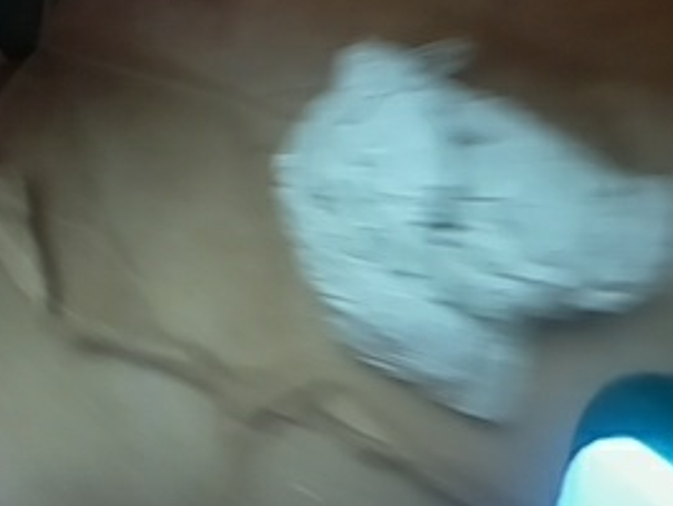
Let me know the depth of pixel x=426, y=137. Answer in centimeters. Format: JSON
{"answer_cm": 12.2}

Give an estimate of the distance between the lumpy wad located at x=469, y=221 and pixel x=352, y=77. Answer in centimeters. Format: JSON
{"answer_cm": 2.8}

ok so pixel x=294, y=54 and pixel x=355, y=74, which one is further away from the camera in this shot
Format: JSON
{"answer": "pixel x=294, y=54"}

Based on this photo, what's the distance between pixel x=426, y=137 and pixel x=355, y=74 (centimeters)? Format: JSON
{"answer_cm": 1.5}

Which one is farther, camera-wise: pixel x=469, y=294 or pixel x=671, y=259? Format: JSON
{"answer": "pixel x=671, y=259"}

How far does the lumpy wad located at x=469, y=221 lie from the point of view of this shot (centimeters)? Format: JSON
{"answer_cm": 12.2}

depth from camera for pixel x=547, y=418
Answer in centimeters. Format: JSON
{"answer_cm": 14.1}

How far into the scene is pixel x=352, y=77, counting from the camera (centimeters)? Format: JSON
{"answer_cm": 12.7}

